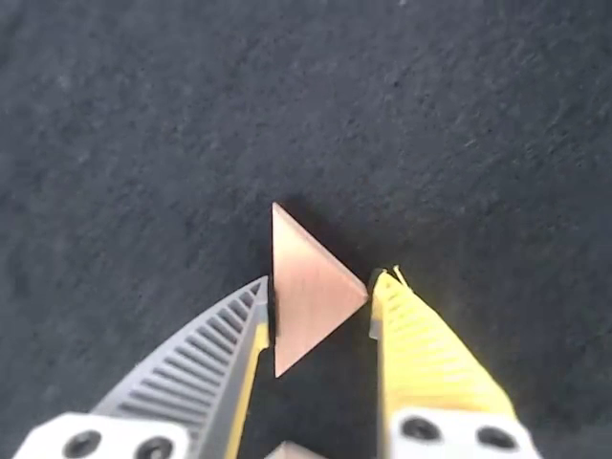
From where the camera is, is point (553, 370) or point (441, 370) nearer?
point (441, 370)

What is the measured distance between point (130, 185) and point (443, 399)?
0.088 m

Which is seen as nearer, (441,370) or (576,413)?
(441,370)

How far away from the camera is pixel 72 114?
10.6 centimetres

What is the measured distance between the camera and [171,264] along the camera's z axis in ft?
0.403

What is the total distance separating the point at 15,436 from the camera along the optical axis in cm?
14.6

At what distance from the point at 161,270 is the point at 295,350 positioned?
44 mm

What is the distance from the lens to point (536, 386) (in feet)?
0.473

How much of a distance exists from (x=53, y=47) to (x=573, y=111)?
0.127 metres

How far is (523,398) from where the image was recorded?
0.479 ft

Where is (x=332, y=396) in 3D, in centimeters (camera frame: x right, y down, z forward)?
(1.2, 5.6, 14.1)

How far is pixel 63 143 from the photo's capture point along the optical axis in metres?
0.108

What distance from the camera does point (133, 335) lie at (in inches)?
5.17

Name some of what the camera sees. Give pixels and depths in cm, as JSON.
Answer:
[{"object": "pale triangle", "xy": [301, 297], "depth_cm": 11.7}]

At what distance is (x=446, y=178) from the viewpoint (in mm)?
116

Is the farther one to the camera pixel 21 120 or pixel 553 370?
pixel 553 370

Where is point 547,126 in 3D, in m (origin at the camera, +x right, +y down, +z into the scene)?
(0.065, -0.025, 0.112)

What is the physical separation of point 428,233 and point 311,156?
40mm
